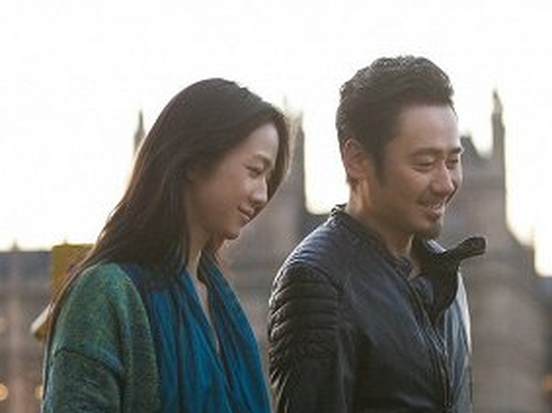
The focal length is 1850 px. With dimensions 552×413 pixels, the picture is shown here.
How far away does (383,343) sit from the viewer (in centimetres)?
369

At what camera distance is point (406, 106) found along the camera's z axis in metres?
3.79

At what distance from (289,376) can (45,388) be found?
0.51 meters

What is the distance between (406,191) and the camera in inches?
150

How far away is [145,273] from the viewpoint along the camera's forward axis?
3.48 metres

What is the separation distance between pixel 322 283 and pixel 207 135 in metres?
0.39

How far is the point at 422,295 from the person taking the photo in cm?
386

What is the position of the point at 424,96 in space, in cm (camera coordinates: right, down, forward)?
(30, -23, 380)

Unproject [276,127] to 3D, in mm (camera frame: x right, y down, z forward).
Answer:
(0, -155, 3648)

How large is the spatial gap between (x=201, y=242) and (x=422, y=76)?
1.93ft

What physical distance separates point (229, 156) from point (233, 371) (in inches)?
16.2

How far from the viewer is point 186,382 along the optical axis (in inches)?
133

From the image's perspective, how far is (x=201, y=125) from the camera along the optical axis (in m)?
3.55

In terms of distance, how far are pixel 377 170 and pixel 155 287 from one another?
2.04 feet

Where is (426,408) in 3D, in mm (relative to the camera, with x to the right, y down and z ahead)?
(304, 409, 3725)

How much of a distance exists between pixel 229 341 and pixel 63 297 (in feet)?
1.08

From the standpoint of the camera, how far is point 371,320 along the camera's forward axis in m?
3.71

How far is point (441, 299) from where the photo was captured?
390cm
